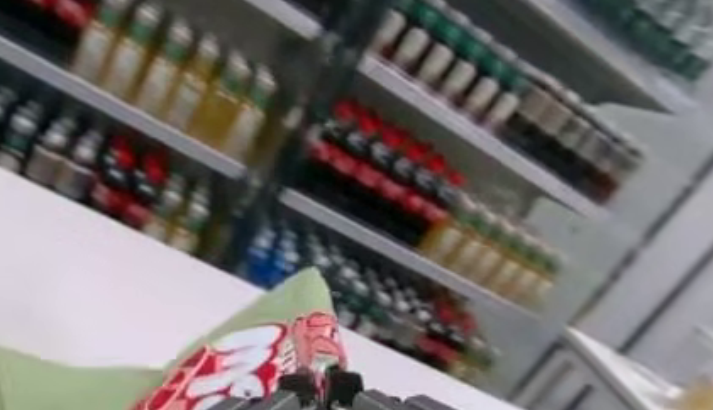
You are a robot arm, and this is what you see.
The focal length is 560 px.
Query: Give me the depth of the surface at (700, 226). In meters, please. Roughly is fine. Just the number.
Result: 2.5
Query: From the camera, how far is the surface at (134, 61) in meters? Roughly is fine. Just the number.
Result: 1.2
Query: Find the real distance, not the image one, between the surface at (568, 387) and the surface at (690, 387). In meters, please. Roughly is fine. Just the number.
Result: 1.5
